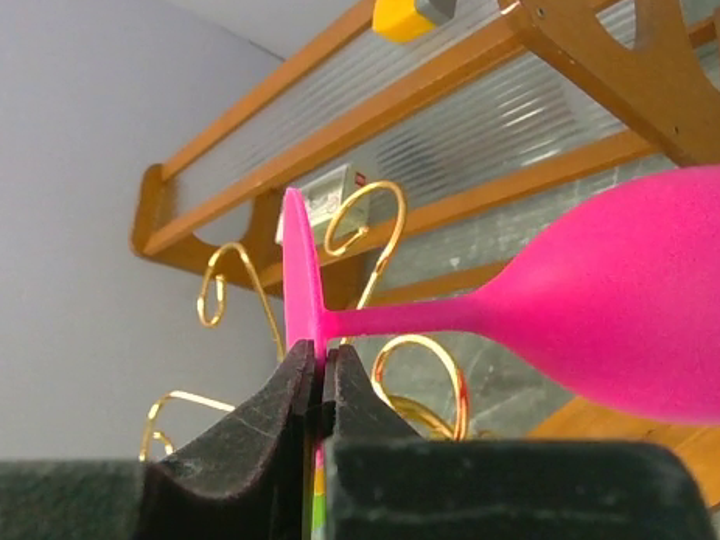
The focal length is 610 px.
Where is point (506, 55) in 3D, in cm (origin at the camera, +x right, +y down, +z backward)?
(7.1, -10.4, -29.7)

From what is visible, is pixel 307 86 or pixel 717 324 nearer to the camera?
pixel 717 324

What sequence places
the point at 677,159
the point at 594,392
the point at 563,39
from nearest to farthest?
the point at 594,392 < the point at 563,39 < the point at 677,159

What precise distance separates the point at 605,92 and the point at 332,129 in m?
0.165

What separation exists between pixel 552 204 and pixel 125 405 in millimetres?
597

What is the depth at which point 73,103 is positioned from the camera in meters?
0.774

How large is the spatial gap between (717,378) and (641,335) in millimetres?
22

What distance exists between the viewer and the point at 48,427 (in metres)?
0.755

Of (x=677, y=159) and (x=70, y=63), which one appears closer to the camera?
(x=677, y=159)

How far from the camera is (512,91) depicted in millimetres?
507

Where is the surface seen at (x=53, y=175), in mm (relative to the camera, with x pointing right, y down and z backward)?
(-385, -119, -760)

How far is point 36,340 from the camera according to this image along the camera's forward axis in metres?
0.748

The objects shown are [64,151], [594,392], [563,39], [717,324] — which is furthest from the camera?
[64,151]

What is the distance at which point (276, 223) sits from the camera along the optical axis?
2.424 feet

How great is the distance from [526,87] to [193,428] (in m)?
0.642

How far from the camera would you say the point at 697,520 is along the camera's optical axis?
3.3 centimetres

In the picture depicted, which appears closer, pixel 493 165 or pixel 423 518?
pixel 423 518

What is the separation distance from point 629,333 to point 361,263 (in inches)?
25.98

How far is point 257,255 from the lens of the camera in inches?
28.14

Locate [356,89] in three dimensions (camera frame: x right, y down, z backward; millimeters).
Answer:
(-2, -117, -397)

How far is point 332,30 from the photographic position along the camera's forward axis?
434 millimetres

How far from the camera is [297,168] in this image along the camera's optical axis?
1.392ft

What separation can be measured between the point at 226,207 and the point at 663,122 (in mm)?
322
